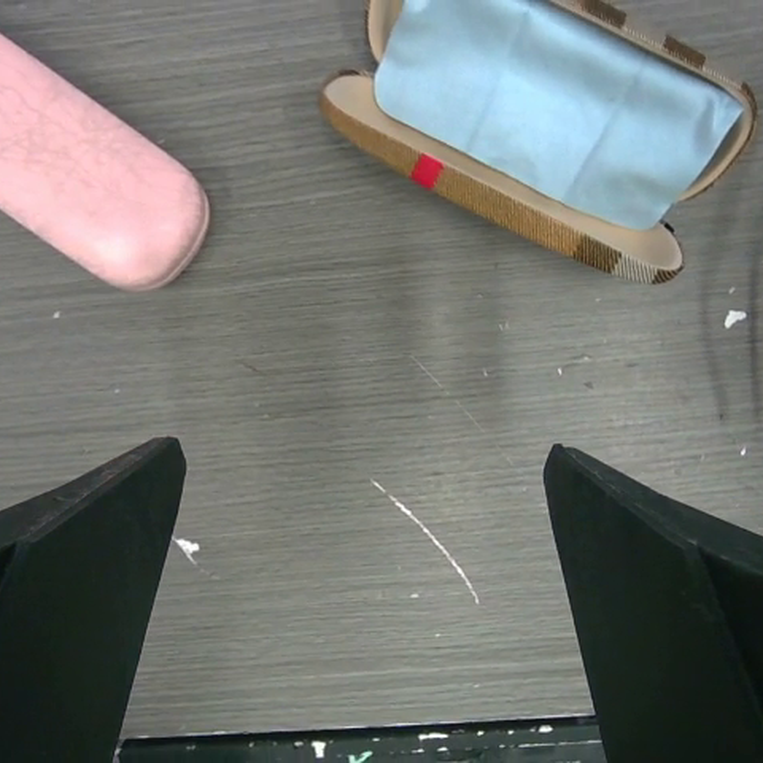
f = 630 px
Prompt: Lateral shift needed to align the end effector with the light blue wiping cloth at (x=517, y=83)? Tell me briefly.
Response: Around 61 millimeters right.

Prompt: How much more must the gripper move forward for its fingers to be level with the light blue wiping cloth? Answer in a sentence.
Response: The light blue wiping cloth is 172 millimeters ahead.

